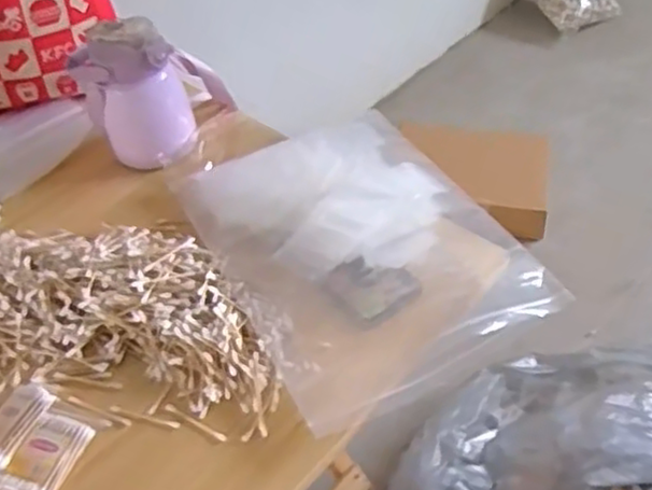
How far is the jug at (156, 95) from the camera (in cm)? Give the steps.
Edge pixels: (93, 25), (188, 146)
Real size: about 18.9 cm
Apparent size = sqrt((188 - 93)^2 + (146 - 25)^2) = 154 px
Focal length: about 740 px
Depth = focal length * real size / apparent size = 740 * 18.9 / 154 = 90.8 cm
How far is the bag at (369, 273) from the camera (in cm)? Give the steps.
Edge pixels: (210, 124), (374, 410)
Real size: about 35.8 cm
Apparent size = sqrt((374 - 210)^2 + (410 - 124)^2) = 330 px
Depth = focal length * real size / apparent size = 740 * 35.8 / 330 = 80.3 cm
